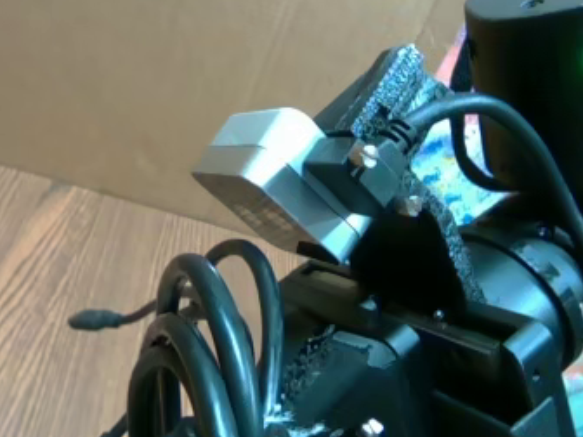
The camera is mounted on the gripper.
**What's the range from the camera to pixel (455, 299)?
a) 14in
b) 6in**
b

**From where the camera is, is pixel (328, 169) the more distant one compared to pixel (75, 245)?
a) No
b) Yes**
a

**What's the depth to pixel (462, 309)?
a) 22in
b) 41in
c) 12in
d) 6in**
d

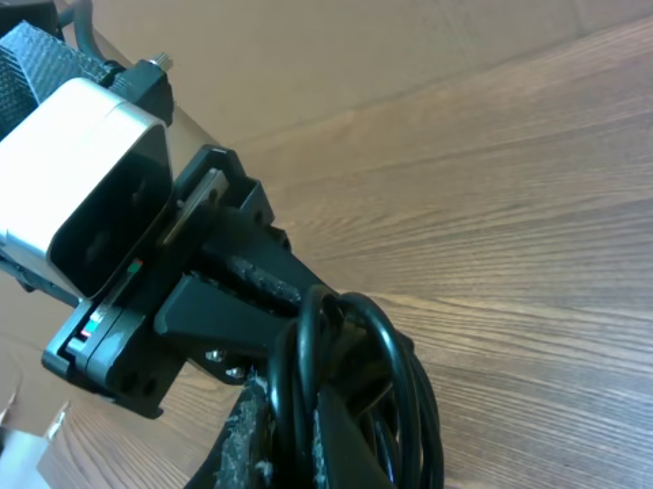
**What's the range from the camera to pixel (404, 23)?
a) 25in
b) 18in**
a

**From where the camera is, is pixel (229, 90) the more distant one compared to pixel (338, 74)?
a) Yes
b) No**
a

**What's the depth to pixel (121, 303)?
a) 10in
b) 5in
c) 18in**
b

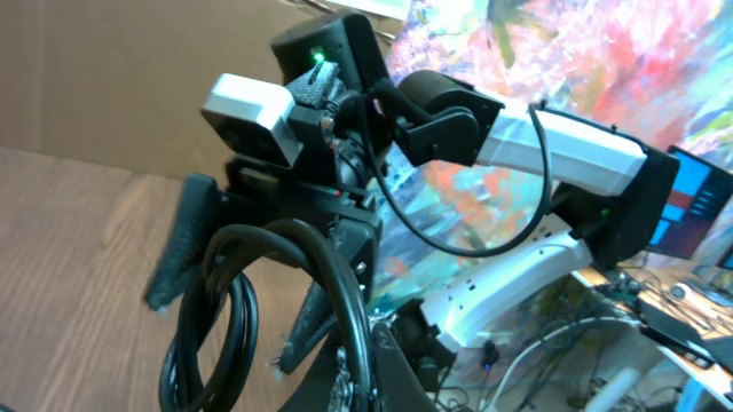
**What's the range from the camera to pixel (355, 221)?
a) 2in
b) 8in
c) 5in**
b

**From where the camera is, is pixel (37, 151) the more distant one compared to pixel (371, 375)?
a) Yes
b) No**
a

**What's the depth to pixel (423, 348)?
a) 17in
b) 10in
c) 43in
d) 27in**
a

